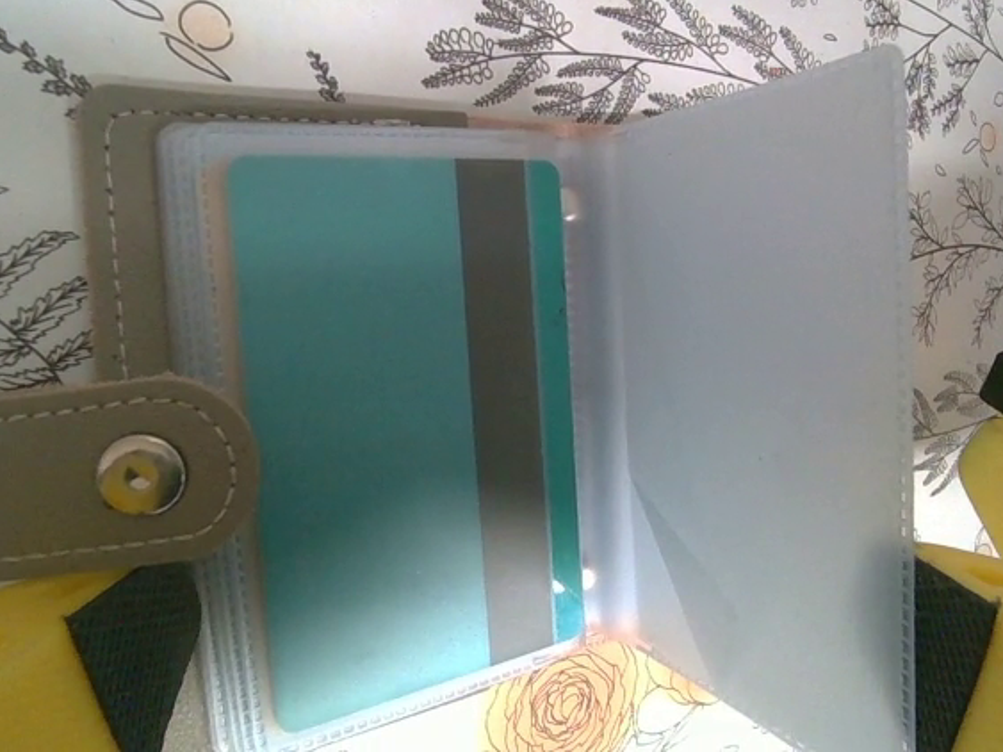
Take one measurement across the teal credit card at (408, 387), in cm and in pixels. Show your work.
True span ~ 8.8 cm
Opposite edges: (389, 160), (433, 685)
Apparent span = sqrt((433 - 389)**2 + (685 - 160)**2) = 527 px
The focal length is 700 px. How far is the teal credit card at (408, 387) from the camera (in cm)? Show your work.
Distance from the camera = focal length * true span / apparent span = 700 * 8.8 / 527 = 11.7 cm
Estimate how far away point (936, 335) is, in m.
0.202
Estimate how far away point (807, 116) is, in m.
0.091
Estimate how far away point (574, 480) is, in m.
0.127
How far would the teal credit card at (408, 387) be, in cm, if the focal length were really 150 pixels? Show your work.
Distance from the camera = focal length * true span / apparent span = 150 * 8.8 / 527 = 2.5 cm
